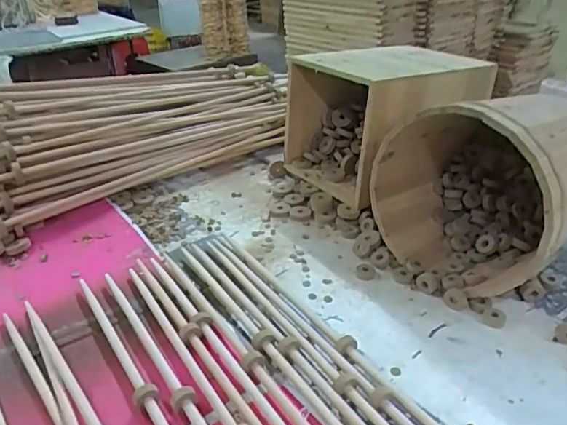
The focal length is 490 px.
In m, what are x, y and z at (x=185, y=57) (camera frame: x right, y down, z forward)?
(-0.558, -0.888, 2.759)

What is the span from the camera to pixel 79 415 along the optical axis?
44.3cm

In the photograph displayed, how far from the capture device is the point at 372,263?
65.7cm

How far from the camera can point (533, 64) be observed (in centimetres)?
165.5

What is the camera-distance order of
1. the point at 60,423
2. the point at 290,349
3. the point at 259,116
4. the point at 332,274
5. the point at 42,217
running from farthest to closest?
the point at 259,116
the point at 42,217
the point at 332,274
the point at 290,349
the point at 60,423

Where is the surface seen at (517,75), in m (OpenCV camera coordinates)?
(0.771, -0.453, 1.640)

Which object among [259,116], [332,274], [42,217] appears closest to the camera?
[332,274]

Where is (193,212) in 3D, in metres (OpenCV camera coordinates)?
(-0.149, 0.001, 0.798)

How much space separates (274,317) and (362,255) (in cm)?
17.2

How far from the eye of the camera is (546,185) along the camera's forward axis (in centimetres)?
49.0

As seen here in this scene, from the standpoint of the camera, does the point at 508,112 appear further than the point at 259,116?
No

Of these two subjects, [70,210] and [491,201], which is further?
[70,210]

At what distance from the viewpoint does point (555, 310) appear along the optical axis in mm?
584

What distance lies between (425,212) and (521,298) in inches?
6.65

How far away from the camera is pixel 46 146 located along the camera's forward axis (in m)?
0.780

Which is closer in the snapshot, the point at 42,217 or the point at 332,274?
the point at 332,274

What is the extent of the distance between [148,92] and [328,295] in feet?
1.894

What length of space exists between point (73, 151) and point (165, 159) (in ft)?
0.505

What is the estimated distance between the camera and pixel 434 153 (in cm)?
68.7

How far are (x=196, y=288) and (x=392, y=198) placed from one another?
293 mm

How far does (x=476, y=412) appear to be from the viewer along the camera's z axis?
0.465m

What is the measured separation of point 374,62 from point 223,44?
191.1 centimetres

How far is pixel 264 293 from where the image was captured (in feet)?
1.991
